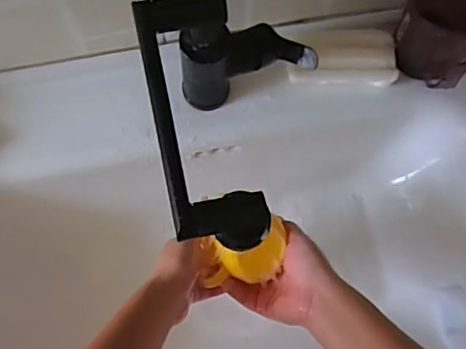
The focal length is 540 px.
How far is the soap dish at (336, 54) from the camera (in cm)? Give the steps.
Endpoints: (287, 71), (399, 71)
Real span ~ 12.3 cm
Apparent span = 399 - 287 = 112 px
Depth = focal length * real span / apparent span = 540 * 12.3 / 112 = 59.3 cm
